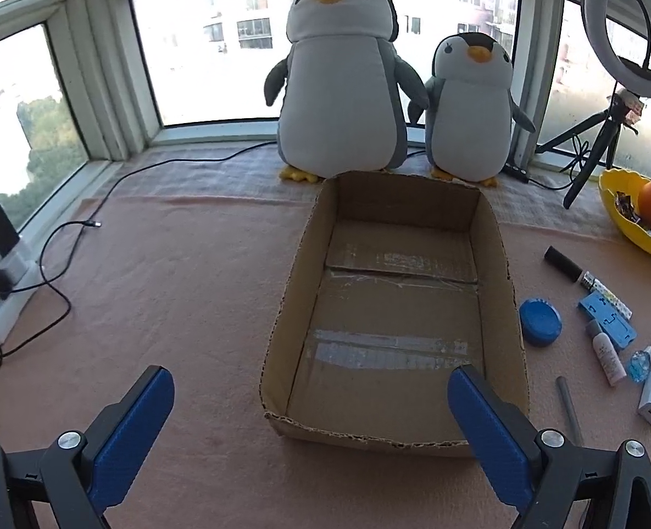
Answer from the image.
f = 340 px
Between point (x=344, y=291) and point (x=60, y=264), what's the distance? In centimeters, please. Round it. Tell me briefly.
Roughly 38 cm.
Compute the norm of the vector from point (x=167, y=95) to point (x=535, y=101). In centimeters, please. Round it. Tell me briefly.
Estimated: 64 cm.
please estimate depth for point (x=167, y=95)
In centimeters, please. Round it. Tell me briefly.
It's 54 cm away.
